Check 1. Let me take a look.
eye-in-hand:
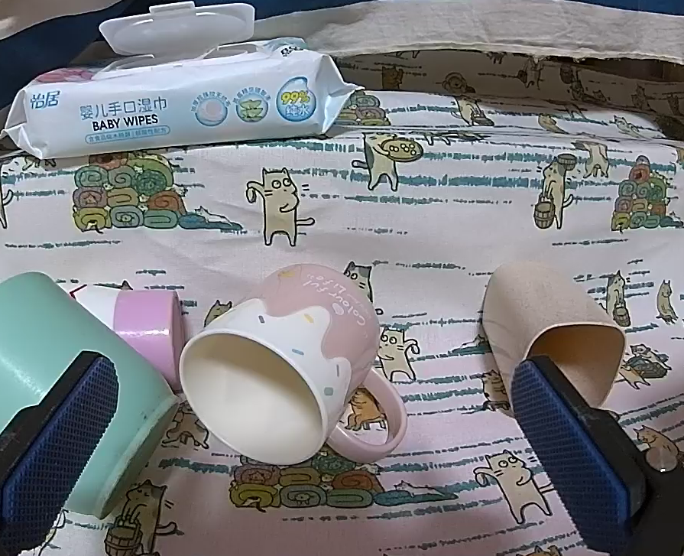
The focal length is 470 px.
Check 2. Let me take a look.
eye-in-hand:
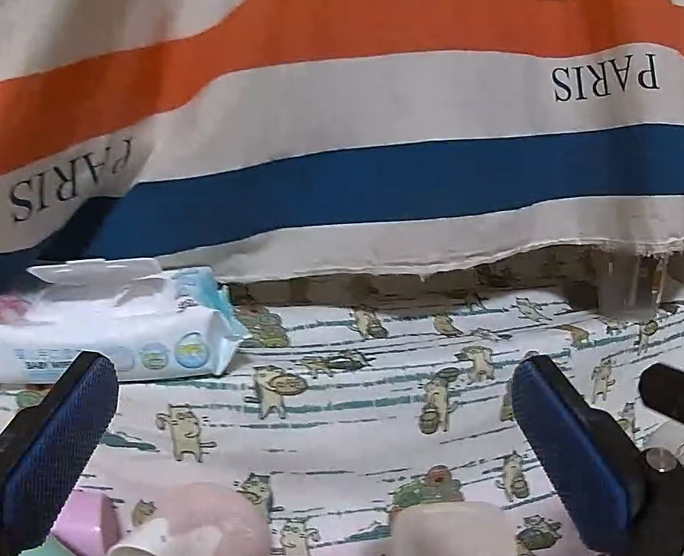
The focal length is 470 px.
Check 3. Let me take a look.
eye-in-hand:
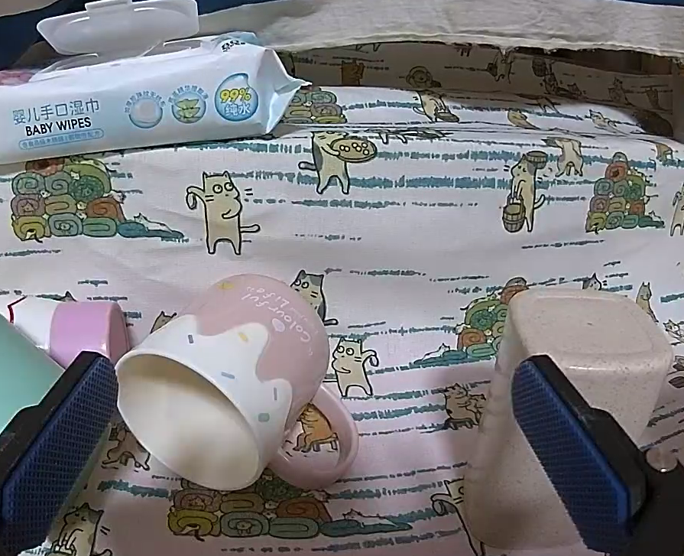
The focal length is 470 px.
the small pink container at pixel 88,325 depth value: 233 millimeters.
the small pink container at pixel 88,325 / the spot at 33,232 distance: 75 millimeters.
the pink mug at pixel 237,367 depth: 190 millimeters.
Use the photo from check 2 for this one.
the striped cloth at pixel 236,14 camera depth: 331 millimeters.
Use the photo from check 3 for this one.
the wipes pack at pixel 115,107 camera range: 216 millimeters.
